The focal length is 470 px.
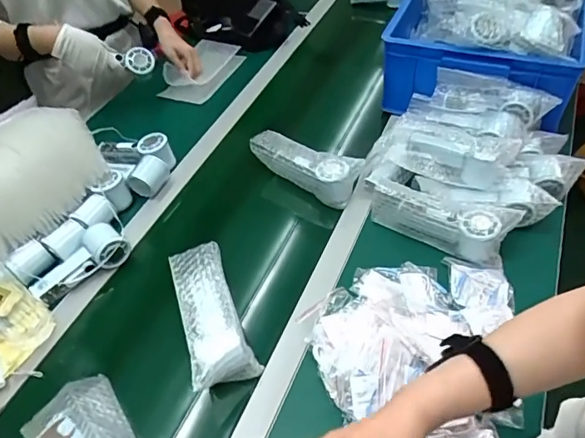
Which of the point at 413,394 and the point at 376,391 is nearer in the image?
the point at 413,394

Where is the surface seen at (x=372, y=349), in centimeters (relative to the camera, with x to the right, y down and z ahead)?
(9.8, 16.1, 57.0)

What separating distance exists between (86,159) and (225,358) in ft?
1.422

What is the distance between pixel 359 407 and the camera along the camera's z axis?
53.5 centimetres

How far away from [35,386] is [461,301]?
60.3 cm

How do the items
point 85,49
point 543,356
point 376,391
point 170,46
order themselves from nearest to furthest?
point 543,356, point 376,391, point 85,49, point 170,46

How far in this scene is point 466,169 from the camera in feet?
2.369

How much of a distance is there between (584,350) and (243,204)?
76.0 cm

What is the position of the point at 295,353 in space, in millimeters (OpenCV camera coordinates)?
(5, 183, 631)

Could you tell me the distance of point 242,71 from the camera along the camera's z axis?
114.8 cm

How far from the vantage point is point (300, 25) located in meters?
1.229

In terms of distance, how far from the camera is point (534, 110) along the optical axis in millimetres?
746

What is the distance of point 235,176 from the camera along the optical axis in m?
1.052

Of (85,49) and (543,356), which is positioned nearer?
(543,356)

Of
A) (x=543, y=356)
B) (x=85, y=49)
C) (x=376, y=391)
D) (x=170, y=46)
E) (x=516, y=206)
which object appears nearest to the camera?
(x=543, y=356)

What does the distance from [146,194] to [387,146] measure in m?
0.445

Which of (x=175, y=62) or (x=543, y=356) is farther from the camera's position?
(x=175, y=62)

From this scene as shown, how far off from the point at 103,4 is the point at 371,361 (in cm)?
91.2

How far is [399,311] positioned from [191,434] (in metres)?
0.321

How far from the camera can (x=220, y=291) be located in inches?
25.20

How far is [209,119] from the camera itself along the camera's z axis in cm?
111.2

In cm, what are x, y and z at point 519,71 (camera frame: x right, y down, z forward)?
(37.6, -24.3, 76.6)

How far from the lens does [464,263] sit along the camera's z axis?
69.0 cm
